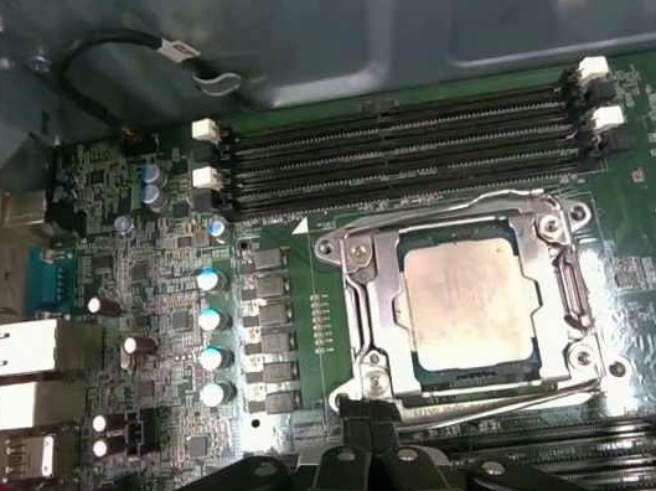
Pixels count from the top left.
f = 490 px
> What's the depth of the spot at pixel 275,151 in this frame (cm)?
20.0 centimetres
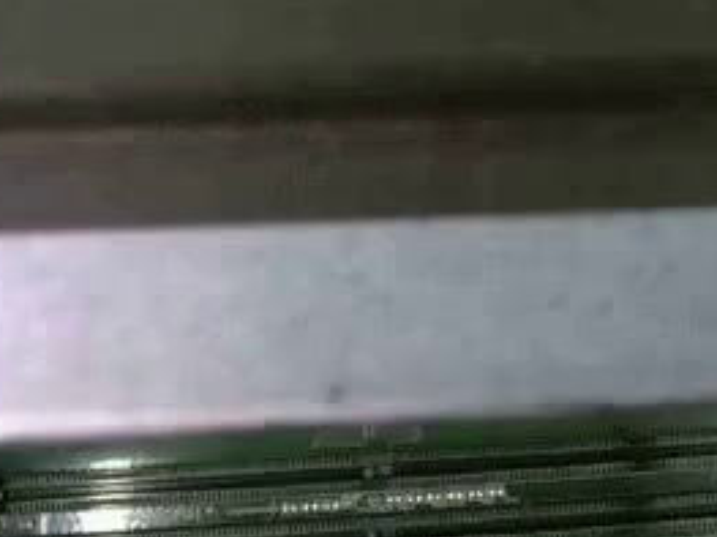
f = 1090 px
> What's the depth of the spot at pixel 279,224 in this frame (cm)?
3.6 centimetres
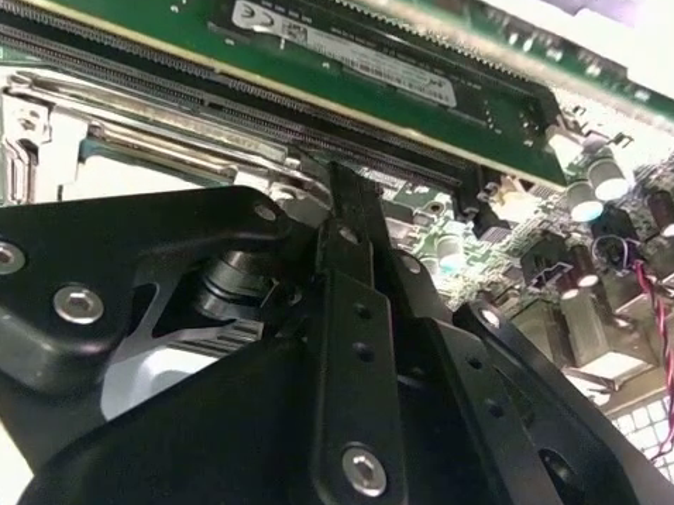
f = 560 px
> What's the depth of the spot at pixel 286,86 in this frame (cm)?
9.7 centimetres
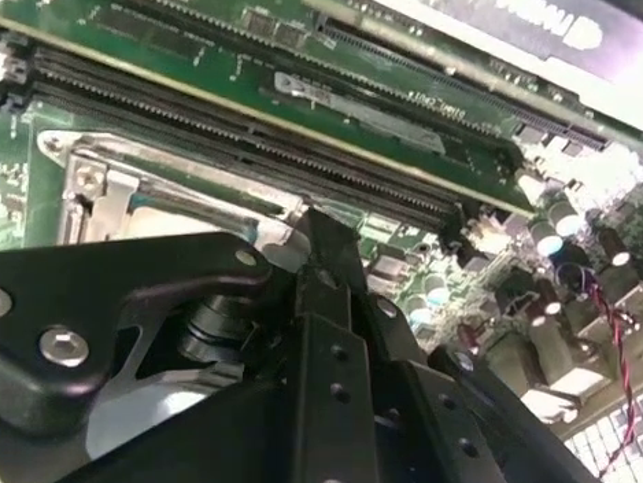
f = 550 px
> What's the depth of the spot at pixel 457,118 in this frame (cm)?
16.3 centimetres
